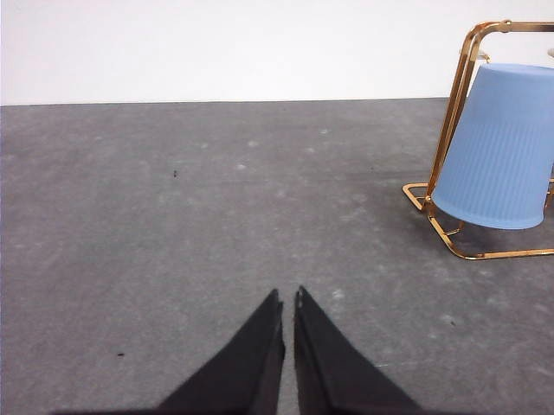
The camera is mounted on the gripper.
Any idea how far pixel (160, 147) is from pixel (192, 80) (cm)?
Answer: 20.7
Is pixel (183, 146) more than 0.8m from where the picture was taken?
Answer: No.
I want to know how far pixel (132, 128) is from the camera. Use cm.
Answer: 58.0
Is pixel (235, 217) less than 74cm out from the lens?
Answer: Yes.
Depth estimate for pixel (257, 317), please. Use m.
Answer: 0.104
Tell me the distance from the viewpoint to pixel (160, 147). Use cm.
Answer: 52.3
